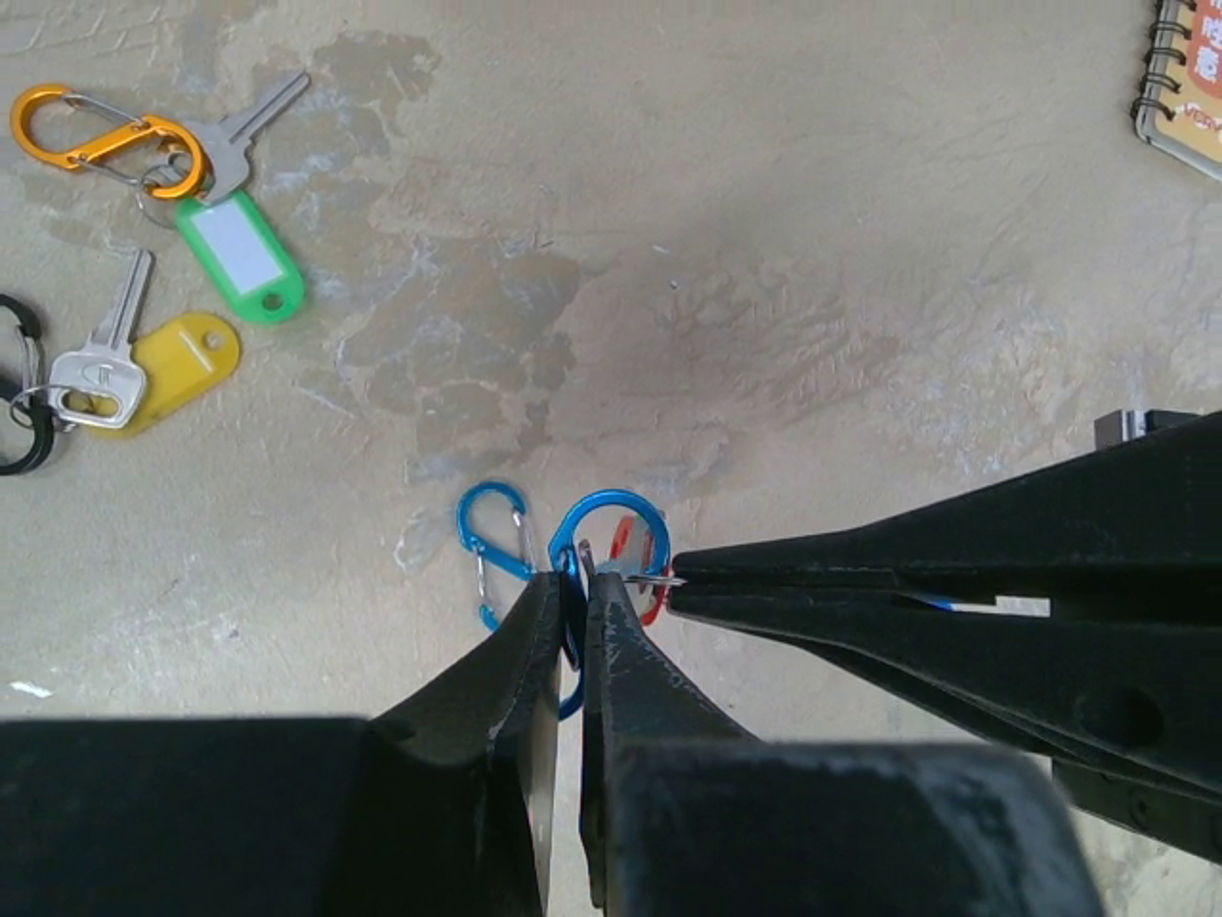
Q1. From which side of the photo should a sideways-moving cover start so that the blue clip near (562, 553) stays visible longer than the orange clip near (142, 128), right or left?
A: left
B: right
A1. A

Q2. If the two objects were actually the same size, which would look bigger in the image, the blue clip near (562, 553) or the yellow-tagged key near (193, 352)?
A: the blue clip
B: the yellow-tagged key
A2. A

Q3. With x increasing rightward in the image, would sorting the list [the yellow-tagged key near (193, 352), the blue clip near (562, 553)] by descending x leave it unchanged?
A: yes
B: no
A3. B

Q4. A laser rangefinder at the camera fires one pulse that strikes both the green-tagged key near (226, 234) and the blue clip near (562, 553). Does the reflection off the green-tagged key near (226, 234) come back later?
A: yes
B: no
A4. A

Q5. Moving the green-tagged key near (226, 234) which way, left or right, would make it less off-centre in the picture?
A: left
B: right
A5. B

